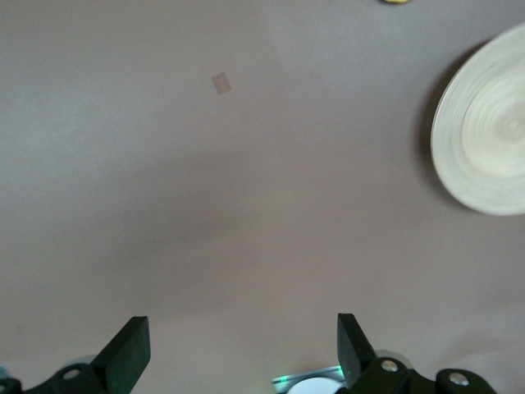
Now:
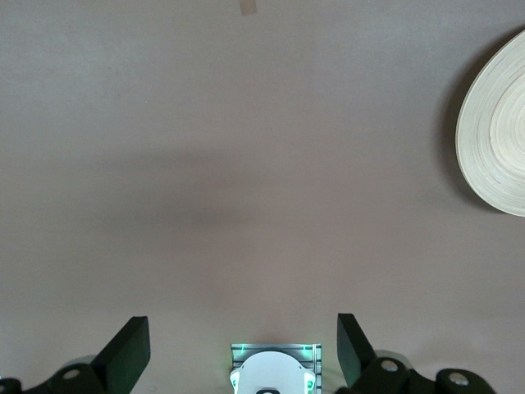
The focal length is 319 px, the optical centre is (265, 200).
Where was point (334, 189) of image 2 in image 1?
[334, 223]
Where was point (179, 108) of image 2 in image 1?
[180, 184]
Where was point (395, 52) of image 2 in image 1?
[361, 96]
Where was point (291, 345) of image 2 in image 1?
[328, 368]
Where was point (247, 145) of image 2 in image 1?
[248, 203]
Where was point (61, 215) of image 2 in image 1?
[94, 297]
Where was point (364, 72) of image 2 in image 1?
[338, 119]
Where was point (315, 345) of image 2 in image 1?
hidden
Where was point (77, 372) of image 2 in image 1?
on the gripper
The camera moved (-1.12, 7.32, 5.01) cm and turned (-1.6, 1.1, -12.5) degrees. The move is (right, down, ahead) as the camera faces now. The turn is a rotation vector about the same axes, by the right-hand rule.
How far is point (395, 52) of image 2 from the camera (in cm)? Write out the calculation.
Match in image 1: (361, 96)
Lens distortion: small
Corrected for the turn = (361, 96) rotated by (1.6, -1.1, 12.5) degrees = (376, 110)
Shift in y = 110 - 52 = 58 px
Pixels from centre = 110 - 200 = -90 px
Depth = (focal length · move down - pixels from centre · move ahead) / shift = (319 · 7.32 - (-90) · 5.01) / 58 = (2335.08 - (-450.9)) / 58 = 2785.98 / 58 = 48.0 cm
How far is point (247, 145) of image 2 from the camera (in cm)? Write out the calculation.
Match in image 1: (248, 203)
Lens distortion: small
Corrected for the turn = (248, 203) rotated by (1.6, -1.1, 12.5) degrees = (243, 190)
Shift in y = 190 - 145 = 45 px
Pixels from centre = 190 - 200 = -10 px
Depth = (focal length · move down - pixels from centre · move ahead) / shift = (319 · 7.32 - (-10) · 5.01) / 45 = (2335.08 - (-50.1)) / 45 = 2385.18 / 45 = 53.0 cm
